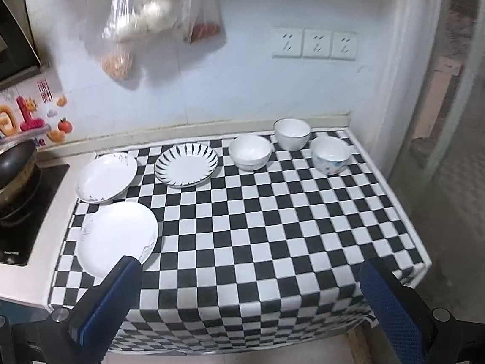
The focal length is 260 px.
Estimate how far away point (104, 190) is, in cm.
70.2
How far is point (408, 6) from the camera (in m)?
0.47
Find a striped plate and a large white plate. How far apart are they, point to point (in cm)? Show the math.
Striped plate: pixel (187, 165), depth ~ 77.8 cm
Large white plate: pixel (117, 238), depth ~ 58.5 cm
Offset across the image ~ 23.8 cm
Depth offset = 77.8 - 58.5 = 19.3 cm
Total distance = sqrt(offset across the image**2 + depth offset**2) = sqrt(23.8**2 + 19.3**2) = 30.6 cm
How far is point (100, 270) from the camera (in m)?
0.52
